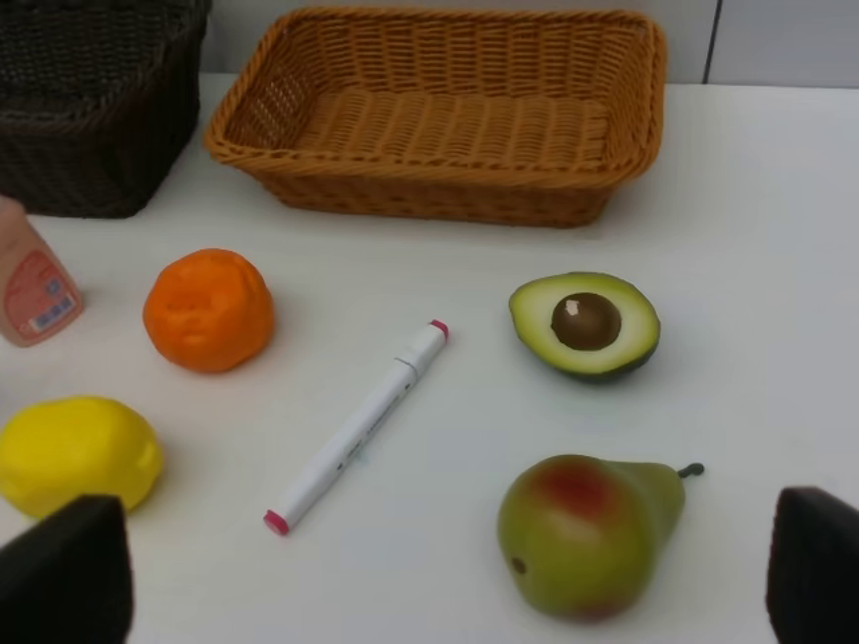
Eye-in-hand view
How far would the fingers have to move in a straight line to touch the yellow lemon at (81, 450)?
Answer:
318 millimeters
